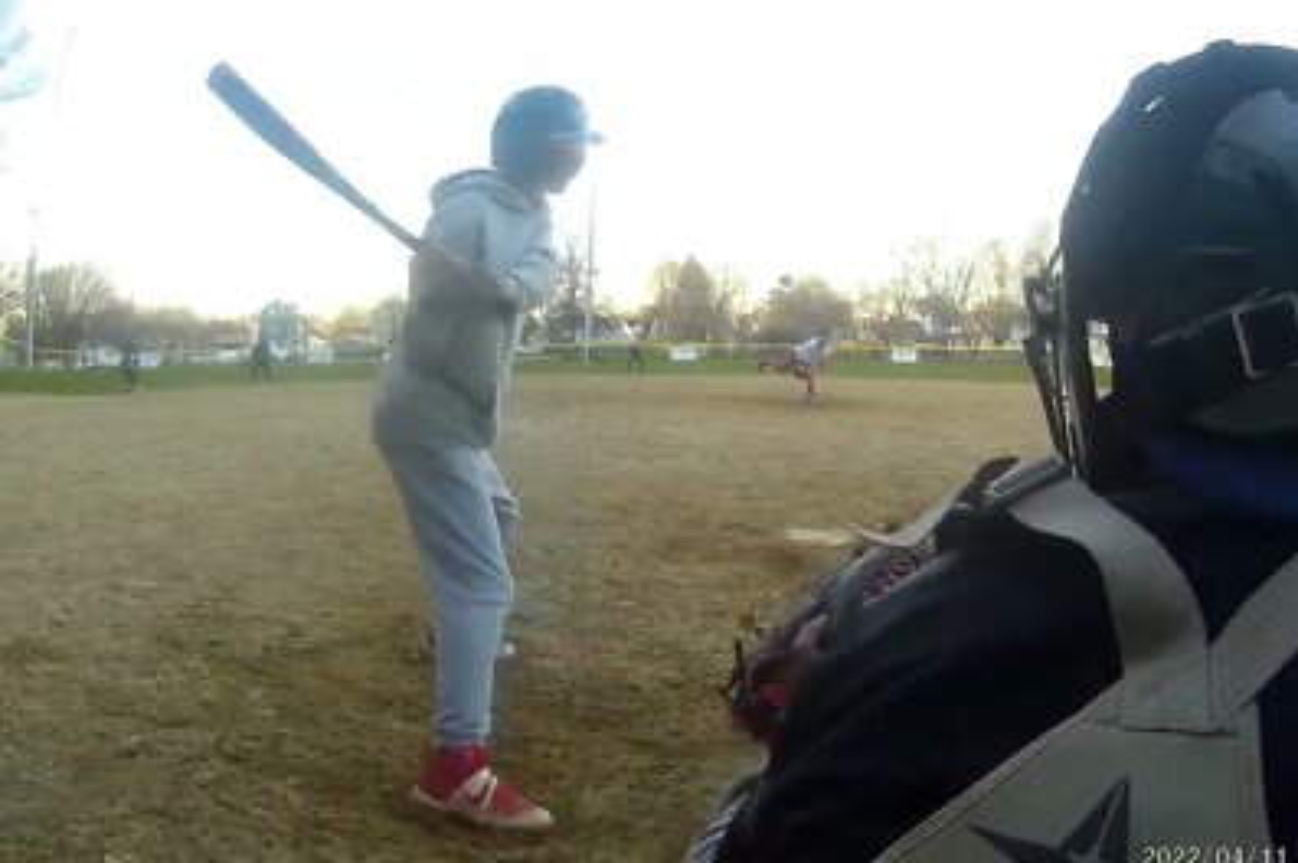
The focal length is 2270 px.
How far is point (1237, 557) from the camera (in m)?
3.115
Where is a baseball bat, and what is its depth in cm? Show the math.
Pixel: (295, 145)
Opposite edges: (210, 73), (416, 250)
Span in the image = √((416 - 210)² + (250 - 73)²) = 272 px
Real span ≈ 50.8 cm
Depth = focal length · real span / span in the image = 2270 · 50.8 / 272 = 424.0 cm
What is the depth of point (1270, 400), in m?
3.172
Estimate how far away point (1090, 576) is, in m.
3.126
